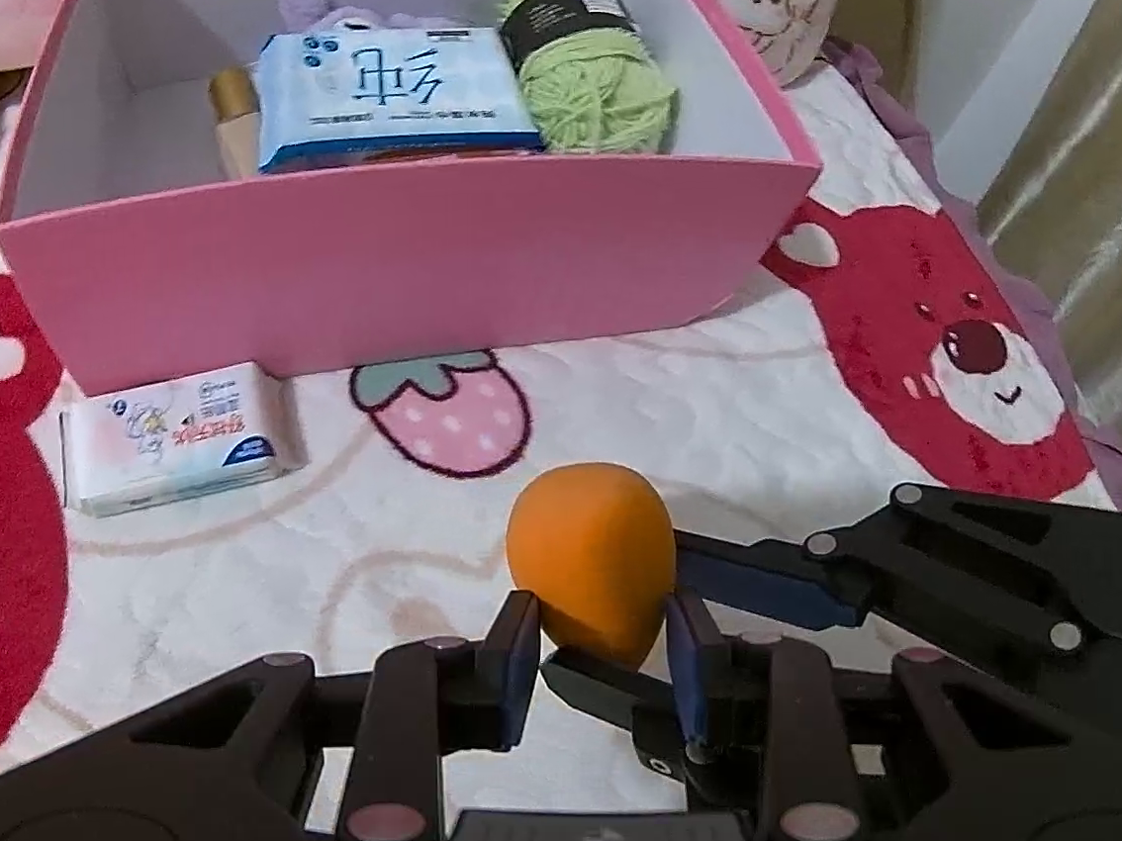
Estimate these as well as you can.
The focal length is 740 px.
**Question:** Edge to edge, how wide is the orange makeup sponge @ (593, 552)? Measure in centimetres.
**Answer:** I'd say 3.8 cm.

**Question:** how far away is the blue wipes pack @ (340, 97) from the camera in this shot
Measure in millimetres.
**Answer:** Close to 276 mm.

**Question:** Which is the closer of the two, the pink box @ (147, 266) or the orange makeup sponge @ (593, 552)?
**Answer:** The orange makeup sponge, I think.

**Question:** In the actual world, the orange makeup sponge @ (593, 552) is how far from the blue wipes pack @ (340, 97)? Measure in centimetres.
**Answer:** Straight line: 23.6 cm.

